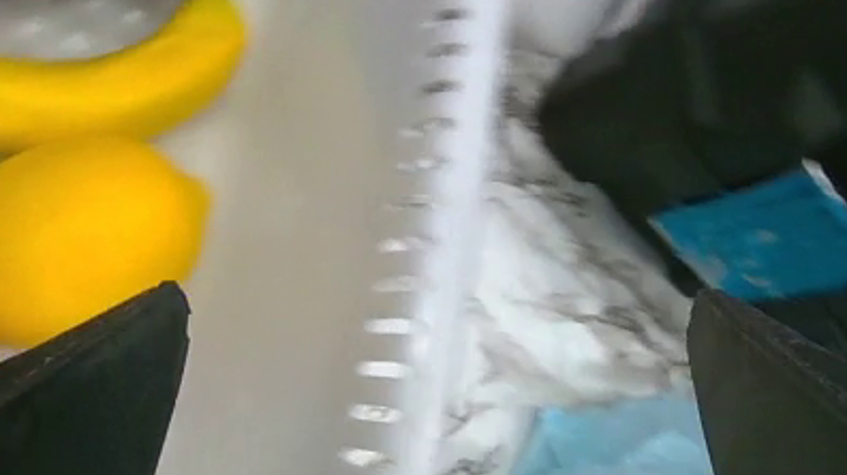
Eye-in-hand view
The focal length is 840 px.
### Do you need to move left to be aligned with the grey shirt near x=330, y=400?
This image doesn't seem to have a grey shirt in it.

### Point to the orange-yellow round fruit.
x=65, y=238

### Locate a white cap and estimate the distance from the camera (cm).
I can't see the white cap here.

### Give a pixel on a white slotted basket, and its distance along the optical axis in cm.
x=392, y=110, 27 cm

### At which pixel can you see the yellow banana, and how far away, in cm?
x=18, y=93, 28 cm

